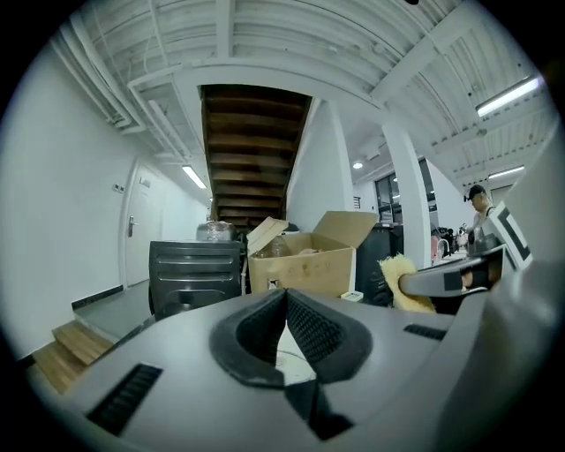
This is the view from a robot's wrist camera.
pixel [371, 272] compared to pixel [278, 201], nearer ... Pixel [371, 272]
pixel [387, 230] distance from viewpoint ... 121 centimetres
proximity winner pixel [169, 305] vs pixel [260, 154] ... Pixel [169, 305]
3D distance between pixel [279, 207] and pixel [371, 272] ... 187 centimetres
